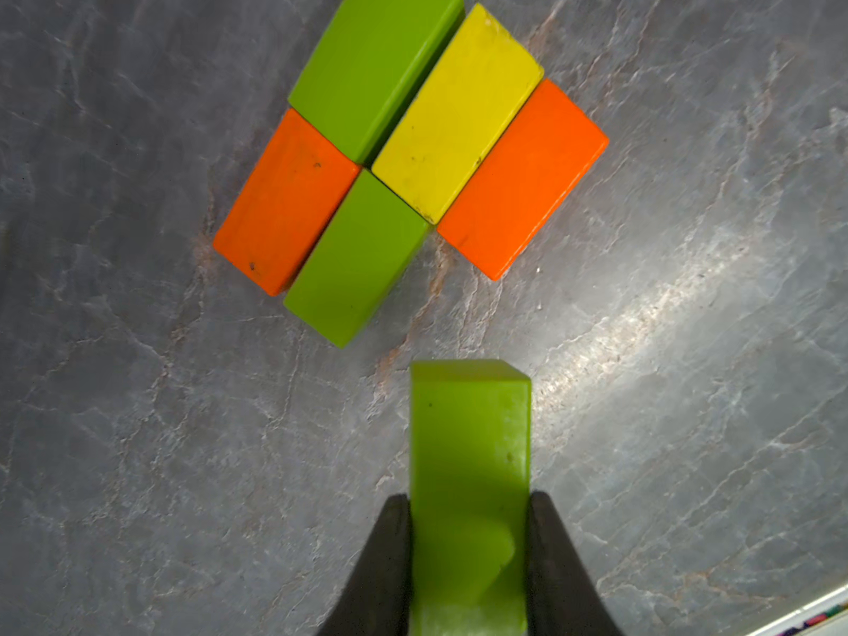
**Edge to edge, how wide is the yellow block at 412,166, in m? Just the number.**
0.030

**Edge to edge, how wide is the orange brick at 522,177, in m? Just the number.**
0.029

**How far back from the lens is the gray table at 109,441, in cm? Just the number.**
20.5

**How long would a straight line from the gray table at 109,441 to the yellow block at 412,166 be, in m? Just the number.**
0.232

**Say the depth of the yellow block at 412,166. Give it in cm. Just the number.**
12.5

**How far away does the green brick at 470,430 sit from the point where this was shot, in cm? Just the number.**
7.9

